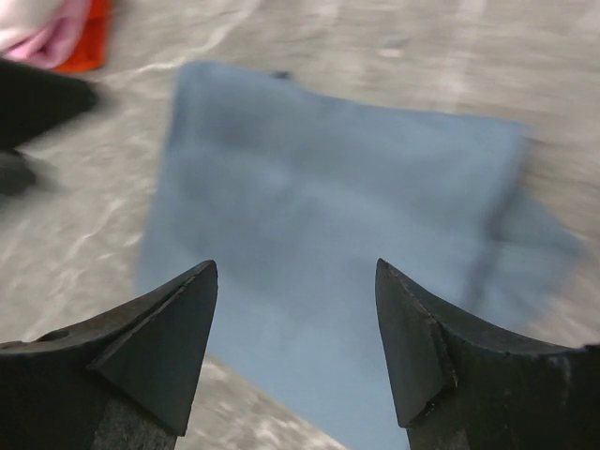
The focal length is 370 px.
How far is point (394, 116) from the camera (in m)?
0.225
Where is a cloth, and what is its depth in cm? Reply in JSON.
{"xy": [291, 185], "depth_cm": 28.0}
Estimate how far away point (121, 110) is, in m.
0.375
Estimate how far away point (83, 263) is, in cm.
41.1
